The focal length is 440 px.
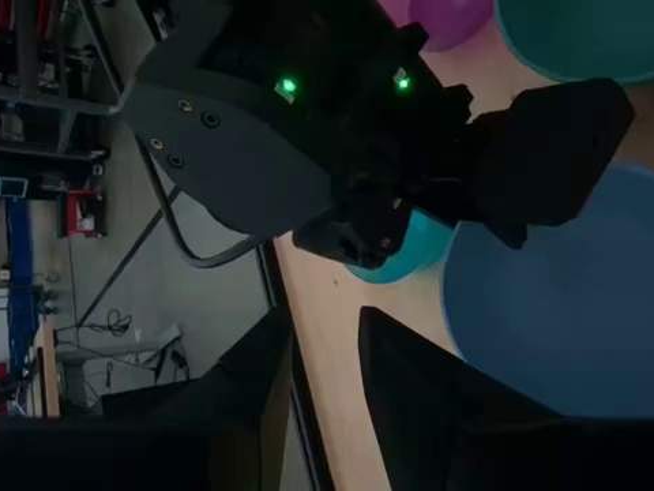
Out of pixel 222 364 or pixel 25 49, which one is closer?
pixel 222 364

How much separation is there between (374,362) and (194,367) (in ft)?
7.641

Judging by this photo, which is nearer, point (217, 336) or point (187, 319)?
point (217, 336)

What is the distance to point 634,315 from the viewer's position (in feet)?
0.900

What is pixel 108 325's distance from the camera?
2.529m

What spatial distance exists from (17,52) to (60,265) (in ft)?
7.505

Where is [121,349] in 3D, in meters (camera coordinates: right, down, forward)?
(-1.146, 0.582, 2.364)

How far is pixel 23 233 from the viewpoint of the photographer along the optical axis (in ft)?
14.730

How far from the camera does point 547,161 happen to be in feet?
0.587

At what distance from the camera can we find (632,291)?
277 mm

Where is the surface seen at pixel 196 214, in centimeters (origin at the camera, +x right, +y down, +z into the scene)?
(-67.5, -15.8, 223.6)

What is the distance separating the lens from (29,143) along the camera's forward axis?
2.984m

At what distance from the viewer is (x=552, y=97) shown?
185 millimetres

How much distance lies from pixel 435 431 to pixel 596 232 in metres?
0.272

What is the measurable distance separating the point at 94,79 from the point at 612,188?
3989mm

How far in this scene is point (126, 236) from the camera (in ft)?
9.896

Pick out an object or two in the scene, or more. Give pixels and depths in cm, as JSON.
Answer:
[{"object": "blue bowl", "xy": [572, 314], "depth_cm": 29.6}]

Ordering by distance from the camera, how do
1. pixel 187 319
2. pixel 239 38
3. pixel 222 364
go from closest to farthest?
pixel 222 364
pixel 239 38
pixel 187 319
